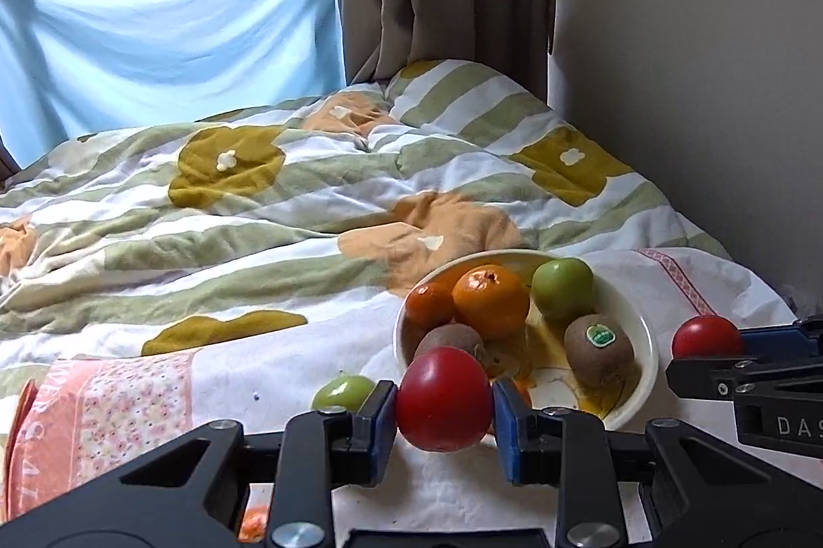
The pale blue cloth at <191, 21> should sit in the middle of the final image. Adding canvas is not allowed, only trimming: which side, right or left?
a. left b. right
b

To keep the part of the pale blue cloth at <191, 21> in view, which half of the photo should you cover, the right or left?
a. left b. right
b

